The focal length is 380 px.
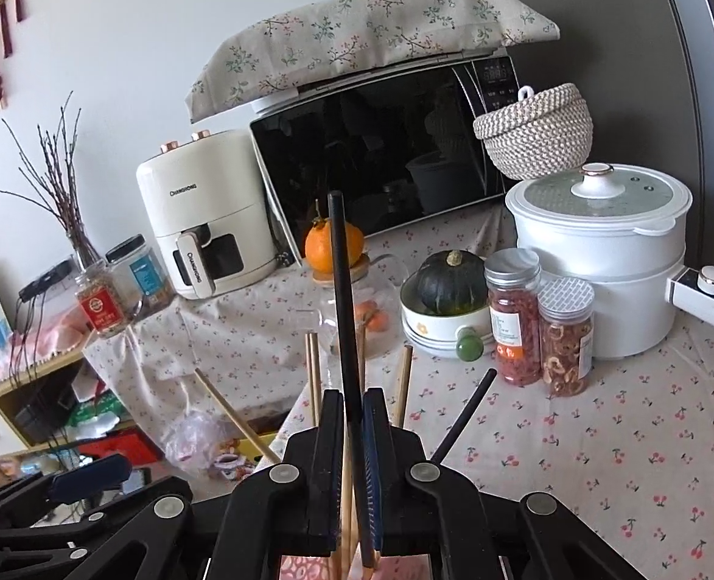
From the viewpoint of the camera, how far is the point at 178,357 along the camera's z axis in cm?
66.7

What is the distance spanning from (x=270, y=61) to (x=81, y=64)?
0.669m

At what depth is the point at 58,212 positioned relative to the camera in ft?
2.359

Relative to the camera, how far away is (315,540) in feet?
0.201

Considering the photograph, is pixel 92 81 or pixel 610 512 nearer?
pixel 610 512

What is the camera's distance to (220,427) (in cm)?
66.7

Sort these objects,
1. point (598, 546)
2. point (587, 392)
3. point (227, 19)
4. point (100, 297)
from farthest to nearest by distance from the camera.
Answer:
point (227, 19), point (100, 297), point (587, 392), point (598, 546)

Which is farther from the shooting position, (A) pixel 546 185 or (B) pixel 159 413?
(B) pixel 159 413

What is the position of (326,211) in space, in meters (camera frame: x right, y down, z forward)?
(-0.048, -0.125, 0.587)

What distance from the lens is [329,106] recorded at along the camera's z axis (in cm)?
51.6

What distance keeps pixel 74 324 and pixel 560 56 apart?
4.138 ft

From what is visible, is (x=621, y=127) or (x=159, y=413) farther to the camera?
(x=159, y=413)

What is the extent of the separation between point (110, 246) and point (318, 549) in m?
1.026

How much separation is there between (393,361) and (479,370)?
120mm

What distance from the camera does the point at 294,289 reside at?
26.61 inches

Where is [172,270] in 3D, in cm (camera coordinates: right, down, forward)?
(-35.6, -4.0, 66.4)

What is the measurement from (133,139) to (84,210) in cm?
23.2

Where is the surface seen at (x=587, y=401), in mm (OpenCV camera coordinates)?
(246, 117, 332)

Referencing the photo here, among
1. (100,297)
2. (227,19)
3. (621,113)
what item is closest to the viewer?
(621,113)

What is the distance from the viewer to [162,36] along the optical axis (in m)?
0.668

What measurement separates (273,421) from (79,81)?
0.987m

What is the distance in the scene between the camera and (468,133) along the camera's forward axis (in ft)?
1.845

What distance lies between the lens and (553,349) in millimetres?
334
